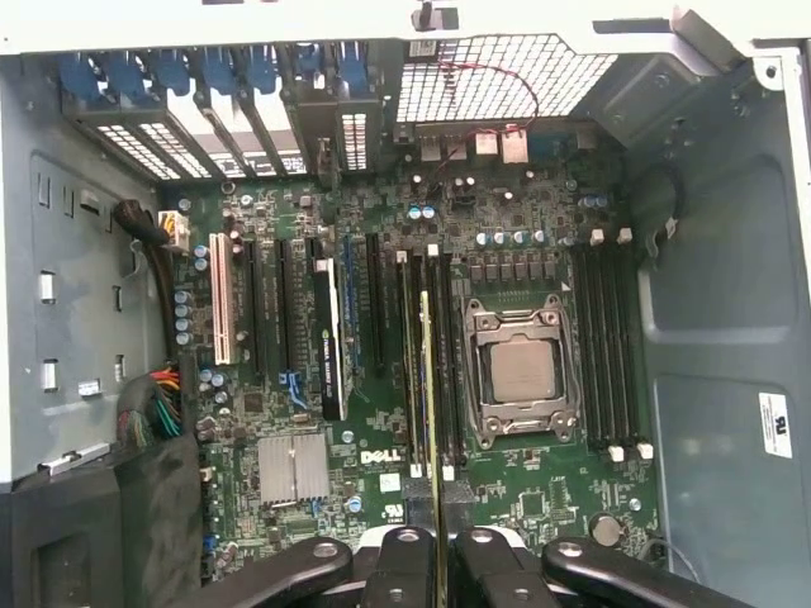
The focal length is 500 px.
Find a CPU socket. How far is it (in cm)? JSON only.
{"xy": [520, 370], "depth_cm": 34.1}
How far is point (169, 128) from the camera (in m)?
0.26
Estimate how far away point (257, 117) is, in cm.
25.4
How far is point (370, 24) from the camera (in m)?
0.20
